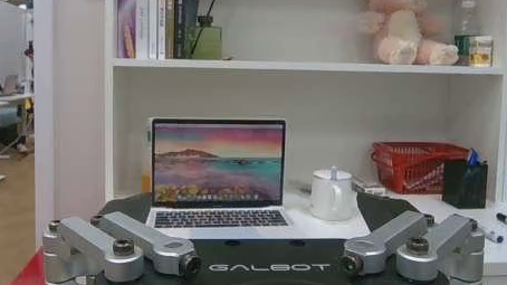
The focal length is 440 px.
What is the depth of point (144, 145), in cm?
126.2
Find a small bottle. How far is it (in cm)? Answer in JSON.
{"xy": [207, 49], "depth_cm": 113.4}
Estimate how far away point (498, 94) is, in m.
1.117
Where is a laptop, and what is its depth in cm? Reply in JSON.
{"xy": [217, 169], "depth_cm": 98.6}
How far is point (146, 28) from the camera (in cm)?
106.2
